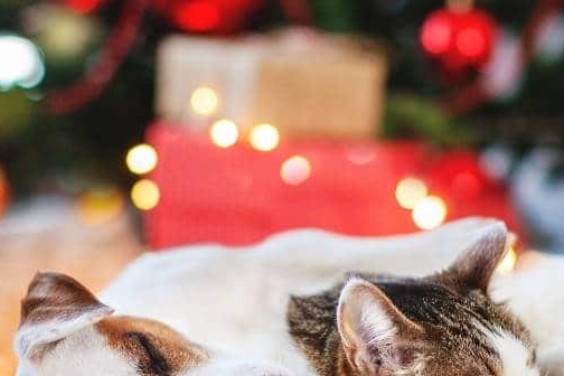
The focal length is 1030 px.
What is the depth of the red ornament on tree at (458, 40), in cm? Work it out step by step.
Endpoints: (419, 40), (495, 40)
True size ≈ 17.3 cm
Size in pixels = 495 − 419 = 76 px
Distance from the camera = focal length × true size / size in pixels = 1030 × 17.3 / 76 = 234.5 cm
